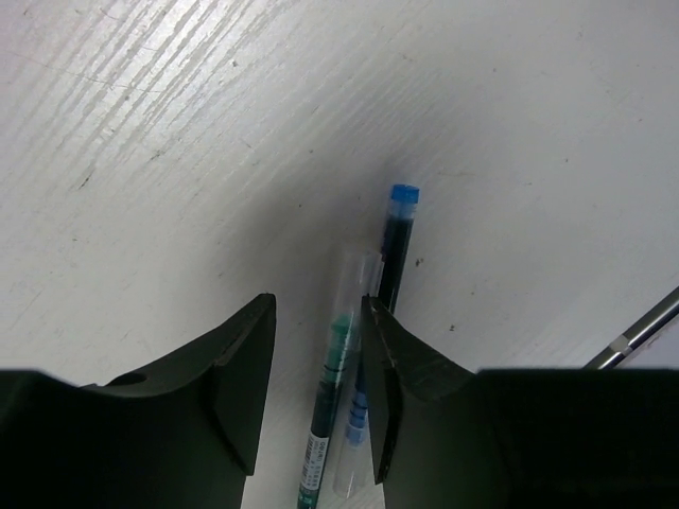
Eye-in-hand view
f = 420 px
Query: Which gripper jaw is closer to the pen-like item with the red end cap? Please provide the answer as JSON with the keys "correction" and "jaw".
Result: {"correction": "No pen-like item has a red end cap; the visible end cap is blue.", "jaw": "right"}
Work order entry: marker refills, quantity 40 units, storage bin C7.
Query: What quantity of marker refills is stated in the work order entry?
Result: 40 units
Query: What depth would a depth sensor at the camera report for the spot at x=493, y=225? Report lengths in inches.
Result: 6.4
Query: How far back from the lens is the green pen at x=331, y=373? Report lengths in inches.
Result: 6.7
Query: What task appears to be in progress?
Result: The gripper appears to be about to pick up one or both of the slender items lying between its jaws.
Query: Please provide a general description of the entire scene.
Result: Two slender, pen-like items, one with green parts and one with blue parts, lie side by side on a pale, scratched surface. Two black gripper jaws extend from the lower edge of the view around them. Part of a metallic rod is visible at the right edge.
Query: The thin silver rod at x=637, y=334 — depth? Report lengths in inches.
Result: 7.5
